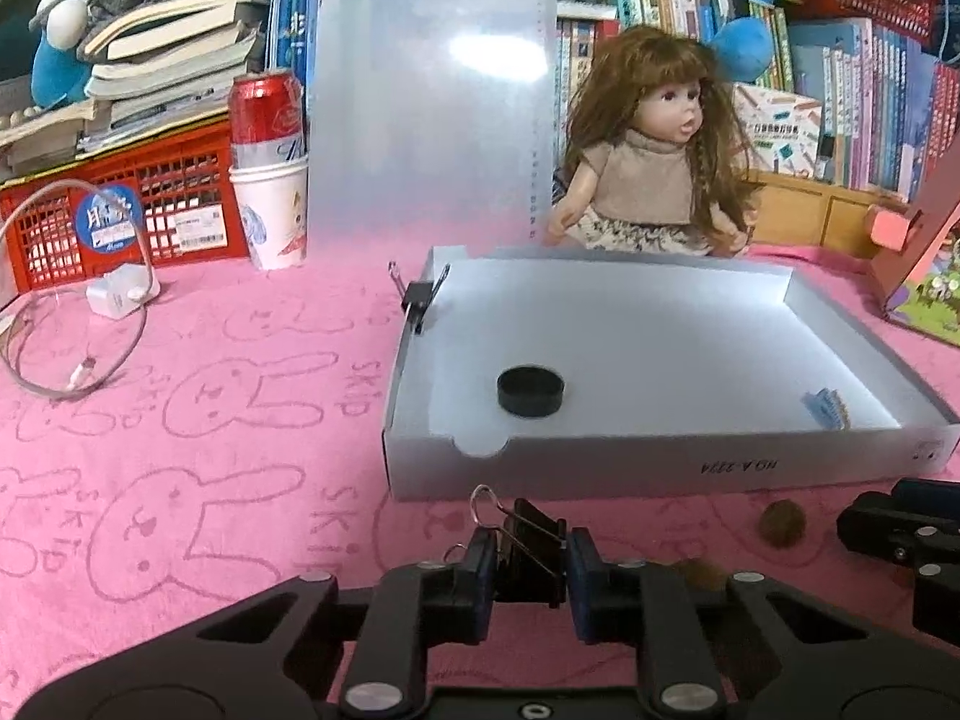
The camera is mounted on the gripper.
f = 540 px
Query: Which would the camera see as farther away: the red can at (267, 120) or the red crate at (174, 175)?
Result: The red crate
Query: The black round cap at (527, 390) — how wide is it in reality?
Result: 1.3 inches
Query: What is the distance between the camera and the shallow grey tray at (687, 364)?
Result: 12.6 inches
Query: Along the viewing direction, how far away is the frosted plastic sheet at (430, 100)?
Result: 16.3 inches
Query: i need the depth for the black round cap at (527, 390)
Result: 10.5 inches
